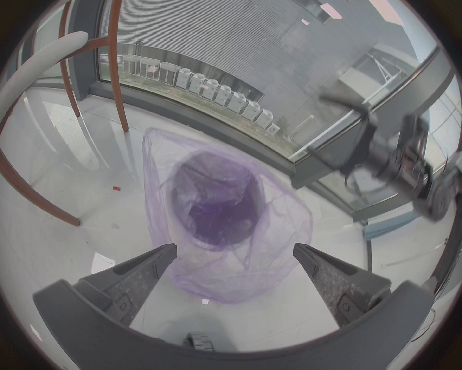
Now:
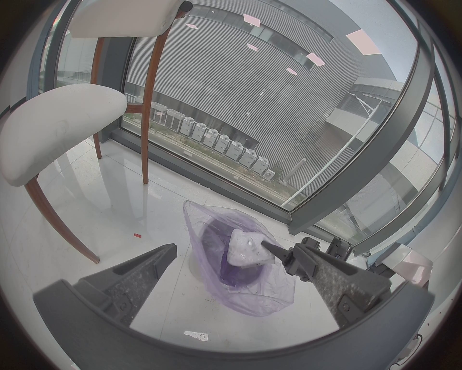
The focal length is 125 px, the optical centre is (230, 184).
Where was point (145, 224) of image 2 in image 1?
[124, 174]
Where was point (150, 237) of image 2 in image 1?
[130, 189]
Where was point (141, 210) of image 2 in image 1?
[120, 160]
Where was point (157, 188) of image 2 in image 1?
[139, 134]
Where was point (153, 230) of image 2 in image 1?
[133, 180]
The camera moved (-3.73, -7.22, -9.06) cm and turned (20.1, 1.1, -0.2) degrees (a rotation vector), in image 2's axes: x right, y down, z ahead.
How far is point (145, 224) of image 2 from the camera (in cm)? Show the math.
In image 1: (124, 174)
Lens distortion: too large to triangulate
Depth ≈ 44.1 cm
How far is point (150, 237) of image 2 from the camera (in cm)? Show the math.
In image 1: (130, 189)
Lens distortion: too large to triangulate
Depth ≈ 42.2 cm
